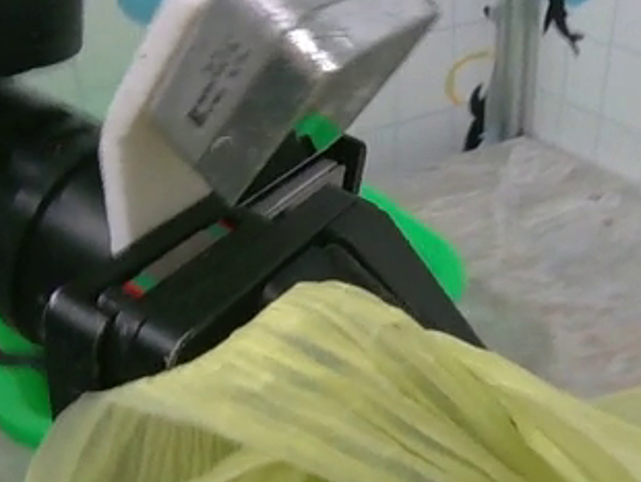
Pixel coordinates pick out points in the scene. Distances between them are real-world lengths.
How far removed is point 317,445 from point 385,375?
0.016 metres

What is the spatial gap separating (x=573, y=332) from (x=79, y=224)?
0.450m

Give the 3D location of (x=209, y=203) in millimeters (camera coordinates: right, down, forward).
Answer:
(-24, -8, 188)

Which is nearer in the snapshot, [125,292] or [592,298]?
[125,292]

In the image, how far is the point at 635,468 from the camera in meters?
0.125

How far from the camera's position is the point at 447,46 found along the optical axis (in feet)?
2.911

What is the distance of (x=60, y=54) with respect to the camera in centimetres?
20.5

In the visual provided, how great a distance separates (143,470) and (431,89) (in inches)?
31.10

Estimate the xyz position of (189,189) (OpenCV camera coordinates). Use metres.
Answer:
(-0.027, -0.011, 0.182)

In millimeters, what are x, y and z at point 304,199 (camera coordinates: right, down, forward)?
(-3, -10, 208)

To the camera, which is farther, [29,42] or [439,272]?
[439,272]

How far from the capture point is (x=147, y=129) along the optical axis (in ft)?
0.512

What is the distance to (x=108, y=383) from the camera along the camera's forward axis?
158 mm

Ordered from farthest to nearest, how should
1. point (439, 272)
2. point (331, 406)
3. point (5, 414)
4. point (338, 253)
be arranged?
point (439, 272) > point (5, 414) > point (338, 253) > point (331, 406)

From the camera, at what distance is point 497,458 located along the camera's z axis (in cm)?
13.2

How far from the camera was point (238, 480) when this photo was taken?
0.455 feet

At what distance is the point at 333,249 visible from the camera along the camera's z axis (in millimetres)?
183

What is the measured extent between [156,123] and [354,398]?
0.061 metres

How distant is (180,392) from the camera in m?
0.124

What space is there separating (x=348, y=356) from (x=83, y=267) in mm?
88

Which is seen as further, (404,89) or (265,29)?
(404,89)

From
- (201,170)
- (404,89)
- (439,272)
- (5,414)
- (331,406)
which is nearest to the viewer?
(331,406)

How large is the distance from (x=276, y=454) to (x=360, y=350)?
0.068 feet
